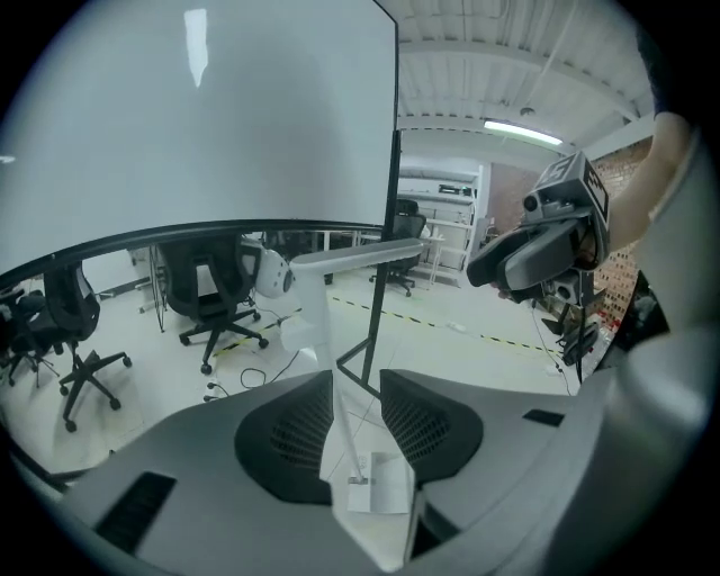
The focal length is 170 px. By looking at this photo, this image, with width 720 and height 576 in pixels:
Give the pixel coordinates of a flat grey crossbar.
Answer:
[350, 259]

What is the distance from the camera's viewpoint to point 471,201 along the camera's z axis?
7.329 ft

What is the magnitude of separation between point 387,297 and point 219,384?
1.792m

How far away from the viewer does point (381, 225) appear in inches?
19.96

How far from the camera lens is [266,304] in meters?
1.624

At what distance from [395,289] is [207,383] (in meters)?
2.166

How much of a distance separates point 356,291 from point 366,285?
306 mm

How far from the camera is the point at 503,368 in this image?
0.971 meters

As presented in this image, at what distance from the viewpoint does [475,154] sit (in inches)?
94.10

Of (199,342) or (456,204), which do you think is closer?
(199,342)

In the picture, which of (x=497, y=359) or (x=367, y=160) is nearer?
(x=367, y=160)

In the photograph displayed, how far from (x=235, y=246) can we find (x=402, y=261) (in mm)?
1709

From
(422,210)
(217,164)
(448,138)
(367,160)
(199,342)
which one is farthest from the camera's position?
(422,210)

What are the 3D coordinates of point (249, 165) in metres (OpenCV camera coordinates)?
(-0.160, -0.178, 0.204)

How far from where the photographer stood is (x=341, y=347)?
3.913 feet

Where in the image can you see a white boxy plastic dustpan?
(384,488)

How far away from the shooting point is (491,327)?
149.1 centimetres

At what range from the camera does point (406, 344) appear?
1251 millimetres

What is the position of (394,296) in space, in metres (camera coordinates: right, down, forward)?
(0.497, 0.175, 2.089)
